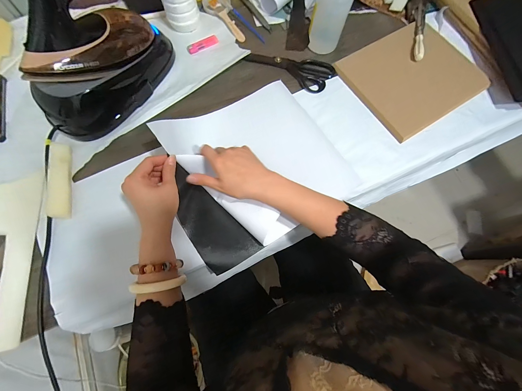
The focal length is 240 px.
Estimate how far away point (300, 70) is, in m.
0.551
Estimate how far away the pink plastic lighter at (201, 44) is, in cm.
57.2
